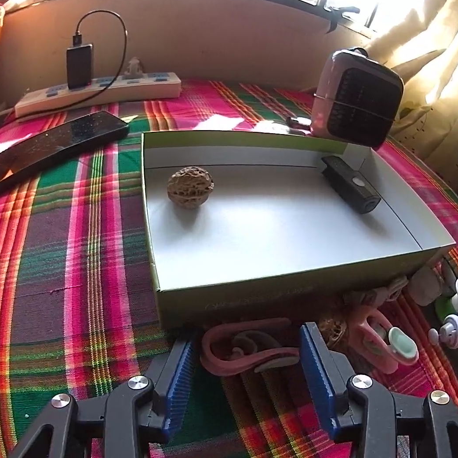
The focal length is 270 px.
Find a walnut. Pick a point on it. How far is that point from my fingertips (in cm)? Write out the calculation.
Where the fingertips would meet: at (247, 331), depth ≈ 13.1 cm
Walnut: at (190, 185), depth ≈ 16.8 cm
Forward = object depth - fingertip depth = 16.8 - 13.1 = 3.7 cm
Right of the fingertips ≈ -3.7 cm
Down from the fingertips ≈ -8.4 cm
Straight-line distance = sqrt(forward^2 + right^2 + down^2) = sqrt(3.7^2 + (-3.7)^2 + (-8.4)^2) = 9.9 cm
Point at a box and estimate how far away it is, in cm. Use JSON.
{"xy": [274, 234], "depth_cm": 18.7}
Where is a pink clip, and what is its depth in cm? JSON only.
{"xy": [234, 339], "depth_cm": 12.2}
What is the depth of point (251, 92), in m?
0.419
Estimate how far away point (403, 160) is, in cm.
38.6
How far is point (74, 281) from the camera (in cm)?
13.3
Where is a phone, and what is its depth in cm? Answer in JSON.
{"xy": [24, 159], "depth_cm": 17.3}
